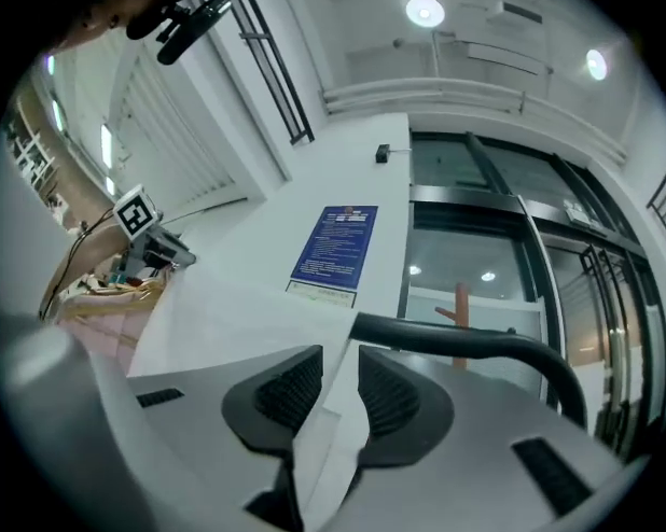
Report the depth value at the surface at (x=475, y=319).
About 66.5 cm from the camera.
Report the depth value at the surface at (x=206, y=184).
About 164.6 cm from the camera.
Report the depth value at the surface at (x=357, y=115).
About 213.1 cm from the camera.
